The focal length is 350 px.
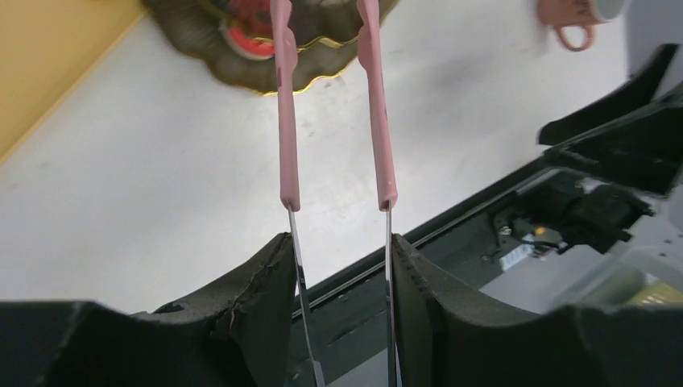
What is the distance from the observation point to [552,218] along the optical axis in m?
0.554

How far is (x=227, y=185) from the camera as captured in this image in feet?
1.330

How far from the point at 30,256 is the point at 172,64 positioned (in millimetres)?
246

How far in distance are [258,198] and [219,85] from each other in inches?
5.30

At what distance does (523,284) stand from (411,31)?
0.447m

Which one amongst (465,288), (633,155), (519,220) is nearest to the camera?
(465,288)

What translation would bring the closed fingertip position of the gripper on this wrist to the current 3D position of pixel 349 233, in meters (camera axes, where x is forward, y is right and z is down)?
(0.327, 0.007, 0.031)

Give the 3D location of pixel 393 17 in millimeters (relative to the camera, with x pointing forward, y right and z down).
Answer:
(427, 58, -220)

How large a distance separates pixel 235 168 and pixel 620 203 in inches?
19.73

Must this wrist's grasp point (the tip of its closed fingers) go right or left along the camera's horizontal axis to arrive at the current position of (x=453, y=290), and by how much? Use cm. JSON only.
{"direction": "right", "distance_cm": 2.8}

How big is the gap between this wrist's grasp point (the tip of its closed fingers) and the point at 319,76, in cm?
27.5

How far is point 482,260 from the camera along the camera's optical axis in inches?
22.61

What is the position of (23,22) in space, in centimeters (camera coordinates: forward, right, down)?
(30.8, -28.7, -15.6)

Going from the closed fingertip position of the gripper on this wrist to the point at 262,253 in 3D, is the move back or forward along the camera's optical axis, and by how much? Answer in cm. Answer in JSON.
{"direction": "back", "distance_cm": 3.3}

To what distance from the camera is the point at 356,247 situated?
0.486 meters

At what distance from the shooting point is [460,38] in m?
0.465

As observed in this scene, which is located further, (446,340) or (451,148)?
(451,148)

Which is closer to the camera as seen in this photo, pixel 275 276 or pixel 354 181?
pixel 275 276

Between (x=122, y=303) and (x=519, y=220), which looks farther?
(x=519, y=220)

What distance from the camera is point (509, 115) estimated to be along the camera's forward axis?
0.526 m

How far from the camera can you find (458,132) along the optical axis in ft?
1.640

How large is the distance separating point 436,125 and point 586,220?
245 millimetres

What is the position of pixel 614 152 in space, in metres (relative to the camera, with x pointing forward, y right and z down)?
(0.250, 0.194, -0.032)

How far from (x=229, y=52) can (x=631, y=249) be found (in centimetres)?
54.7

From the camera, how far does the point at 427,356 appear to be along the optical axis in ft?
0.247

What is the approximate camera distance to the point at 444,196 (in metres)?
0.519

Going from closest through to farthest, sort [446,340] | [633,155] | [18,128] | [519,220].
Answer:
[446,340] → [633,155] → [18,128] → [519,220]
